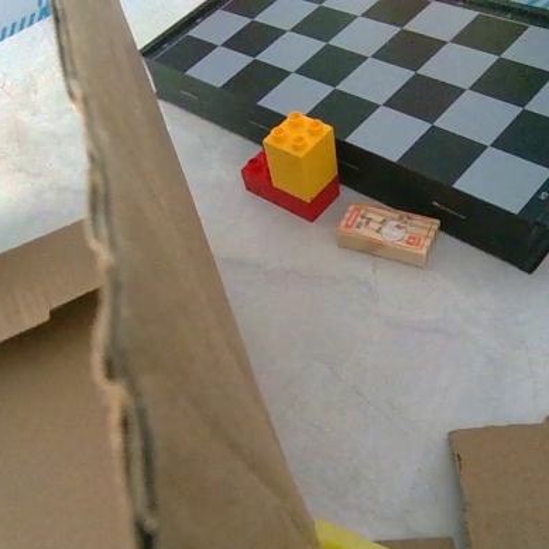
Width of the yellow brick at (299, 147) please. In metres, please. About 0.052 metres across.
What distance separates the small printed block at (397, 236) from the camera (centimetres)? Approximately 34.4 centimetres.
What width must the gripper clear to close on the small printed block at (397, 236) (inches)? roughly 1.2 inches
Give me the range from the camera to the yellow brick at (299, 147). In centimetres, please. Looks like 33.6 centimetres.
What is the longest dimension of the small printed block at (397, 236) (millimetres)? Probably 60 millimetres.
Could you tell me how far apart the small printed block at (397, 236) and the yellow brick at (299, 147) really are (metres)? About 0.081 metres, straight-line.
